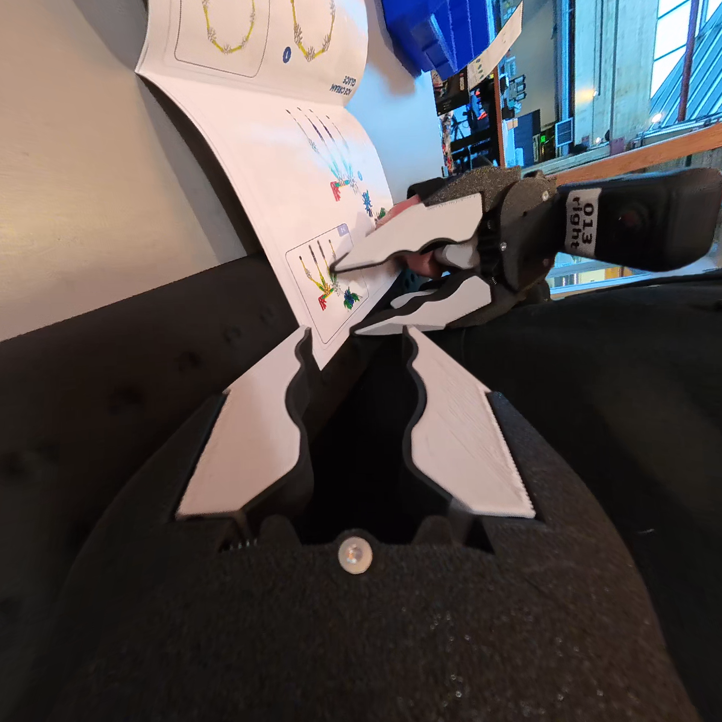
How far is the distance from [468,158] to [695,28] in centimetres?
448.5

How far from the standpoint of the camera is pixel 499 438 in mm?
77

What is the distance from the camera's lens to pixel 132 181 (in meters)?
0.110

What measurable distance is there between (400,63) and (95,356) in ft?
1.710

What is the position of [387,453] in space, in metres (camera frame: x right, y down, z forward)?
(0.015, 0.054, 0.176)

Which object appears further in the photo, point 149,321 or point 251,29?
point 251,29

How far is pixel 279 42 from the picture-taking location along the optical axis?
6.12 inches

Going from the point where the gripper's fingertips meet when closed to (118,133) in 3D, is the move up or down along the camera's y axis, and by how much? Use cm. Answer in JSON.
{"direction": "up", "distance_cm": 6.5}

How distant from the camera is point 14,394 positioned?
0.227 ft

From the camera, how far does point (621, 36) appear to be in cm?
469.3

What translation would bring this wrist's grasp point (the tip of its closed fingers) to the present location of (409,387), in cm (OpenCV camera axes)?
(3.2, 3.3, 5.1)

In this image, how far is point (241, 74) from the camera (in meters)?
0.150

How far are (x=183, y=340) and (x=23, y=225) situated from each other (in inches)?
1.96

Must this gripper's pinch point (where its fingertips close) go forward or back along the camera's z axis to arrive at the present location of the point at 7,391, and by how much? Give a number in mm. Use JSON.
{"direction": "back", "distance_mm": 83}

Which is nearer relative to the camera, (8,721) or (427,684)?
(427,684)

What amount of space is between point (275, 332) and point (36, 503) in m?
0.092

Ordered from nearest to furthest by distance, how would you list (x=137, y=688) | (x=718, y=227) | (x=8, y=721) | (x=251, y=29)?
(x=137, y=688)
(x=8, y=721)
(x=251, y=29)
(x=718, y=227)

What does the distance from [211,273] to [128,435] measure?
0.228 feet

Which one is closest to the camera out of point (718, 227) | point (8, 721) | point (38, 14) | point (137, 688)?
point (137, 688)

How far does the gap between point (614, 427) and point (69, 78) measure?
267mm

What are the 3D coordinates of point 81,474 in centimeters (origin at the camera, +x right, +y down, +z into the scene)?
(-7.1, 2.9, 7.7)

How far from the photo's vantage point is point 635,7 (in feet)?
14.784

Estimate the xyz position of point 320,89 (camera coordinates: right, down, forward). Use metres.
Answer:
(-0.028, -0.187, 0.209)

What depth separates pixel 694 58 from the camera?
4.160 m

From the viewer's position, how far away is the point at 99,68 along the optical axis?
103 millimetres

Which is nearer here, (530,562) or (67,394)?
(530,562)

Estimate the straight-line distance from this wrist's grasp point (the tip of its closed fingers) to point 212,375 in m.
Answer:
0.071
